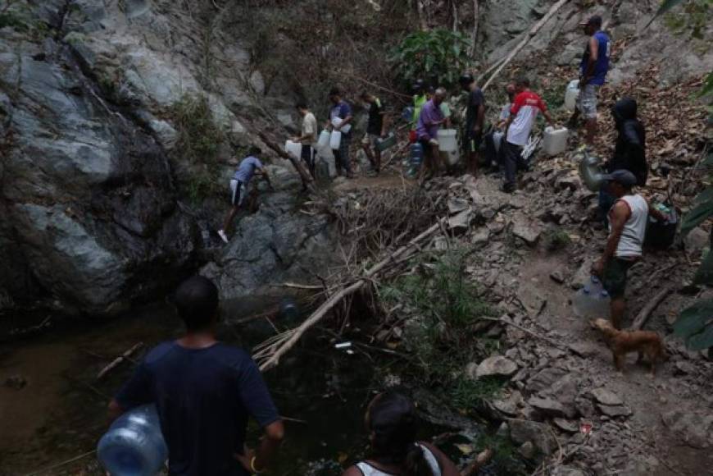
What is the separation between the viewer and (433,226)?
7.87 metres

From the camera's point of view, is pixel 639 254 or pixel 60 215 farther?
pixel 60 215

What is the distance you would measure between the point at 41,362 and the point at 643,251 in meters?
6.93

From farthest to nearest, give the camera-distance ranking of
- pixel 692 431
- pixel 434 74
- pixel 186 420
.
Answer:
pixel 434 74
pixel 692 431
pixel 186 420

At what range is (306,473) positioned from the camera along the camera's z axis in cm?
484

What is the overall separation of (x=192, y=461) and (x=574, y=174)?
654cm

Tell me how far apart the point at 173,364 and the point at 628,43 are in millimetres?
10250

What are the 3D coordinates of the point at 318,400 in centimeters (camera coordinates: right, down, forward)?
(-40, 169, 595)

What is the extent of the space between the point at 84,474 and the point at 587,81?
7.43m

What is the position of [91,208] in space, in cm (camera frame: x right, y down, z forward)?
(-390, -43, 841)

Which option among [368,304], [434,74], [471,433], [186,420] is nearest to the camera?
[186,420]

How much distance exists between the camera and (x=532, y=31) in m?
11.6

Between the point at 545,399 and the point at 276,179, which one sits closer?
the point at 545,399

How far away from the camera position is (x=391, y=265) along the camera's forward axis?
23.0 ft

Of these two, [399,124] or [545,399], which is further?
[399,124]

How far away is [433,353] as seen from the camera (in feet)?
19.4

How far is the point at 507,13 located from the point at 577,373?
31.6ft

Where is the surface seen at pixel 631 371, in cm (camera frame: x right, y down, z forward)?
(245, 119, 510)

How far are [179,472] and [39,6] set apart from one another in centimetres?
1078

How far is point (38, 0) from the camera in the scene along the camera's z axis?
1041 centimetres

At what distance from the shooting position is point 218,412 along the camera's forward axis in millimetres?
2203

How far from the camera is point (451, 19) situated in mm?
13195

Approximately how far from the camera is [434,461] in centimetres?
207
